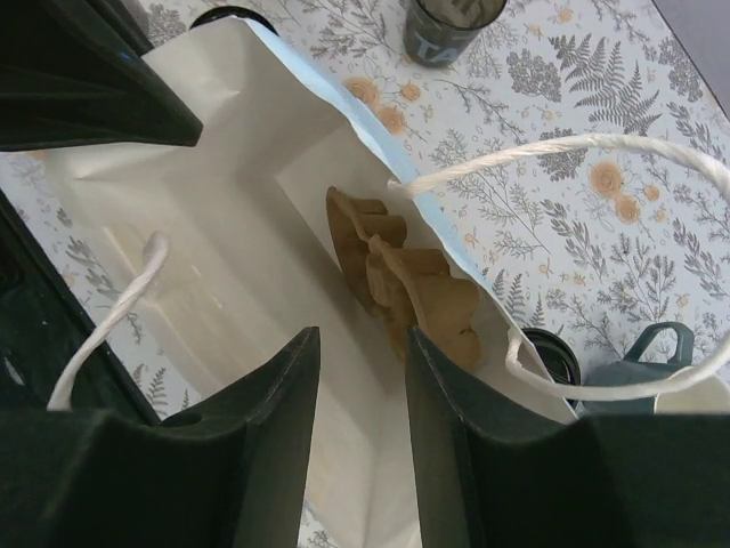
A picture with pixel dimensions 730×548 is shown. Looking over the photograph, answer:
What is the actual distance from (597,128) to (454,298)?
14.37 inches

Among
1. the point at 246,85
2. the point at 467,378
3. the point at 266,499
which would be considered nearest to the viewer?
the point at 266,499

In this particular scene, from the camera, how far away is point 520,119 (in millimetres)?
487

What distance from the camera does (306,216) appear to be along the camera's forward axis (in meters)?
0.43

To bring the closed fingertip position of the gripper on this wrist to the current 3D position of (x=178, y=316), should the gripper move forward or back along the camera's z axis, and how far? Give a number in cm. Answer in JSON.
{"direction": "forward", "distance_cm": 5.0}

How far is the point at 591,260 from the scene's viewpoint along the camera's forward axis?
1.597 ft

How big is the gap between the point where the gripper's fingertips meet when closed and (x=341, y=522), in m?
0.12

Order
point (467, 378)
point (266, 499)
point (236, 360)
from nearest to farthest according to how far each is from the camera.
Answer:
1. point (266, 499)
2. point (467, 378)
3. point (236, 360)

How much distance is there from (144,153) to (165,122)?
2.7 centimetres

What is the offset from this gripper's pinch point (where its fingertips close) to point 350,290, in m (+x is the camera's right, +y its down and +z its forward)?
(-0.012, -0.009, 0.247)

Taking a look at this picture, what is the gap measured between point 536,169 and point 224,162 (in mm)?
355

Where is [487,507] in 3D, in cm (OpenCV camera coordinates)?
(1.6, 3.0, 5.8)

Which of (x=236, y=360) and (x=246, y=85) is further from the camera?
(x=236, y=360)

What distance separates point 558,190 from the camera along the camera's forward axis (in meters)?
0.49

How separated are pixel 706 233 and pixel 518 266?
0.24 metres

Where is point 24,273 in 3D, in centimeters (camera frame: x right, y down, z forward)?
(-31.3, -0.5, 40.6)

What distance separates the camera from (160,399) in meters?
0.41

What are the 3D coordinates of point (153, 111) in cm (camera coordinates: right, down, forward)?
(-8.2, -6.5, 17.1)

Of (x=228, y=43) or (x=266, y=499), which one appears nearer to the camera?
(x=266, y=499)

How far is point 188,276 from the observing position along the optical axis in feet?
0.72

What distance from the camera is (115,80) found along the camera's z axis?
155 millimetres

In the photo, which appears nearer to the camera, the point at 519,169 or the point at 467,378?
the point at 467,378

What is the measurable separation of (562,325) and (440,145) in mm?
231

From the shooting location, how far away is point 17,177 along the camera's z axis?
16.13 inches

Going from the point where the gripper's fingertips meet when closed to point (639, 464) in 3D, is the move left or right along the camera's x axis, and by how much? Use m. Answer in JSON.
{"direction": "right", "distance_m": 0.021}

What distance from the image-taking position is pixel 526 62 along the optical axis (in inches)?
19.40

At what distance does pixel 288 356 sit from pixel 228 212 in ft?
0.63
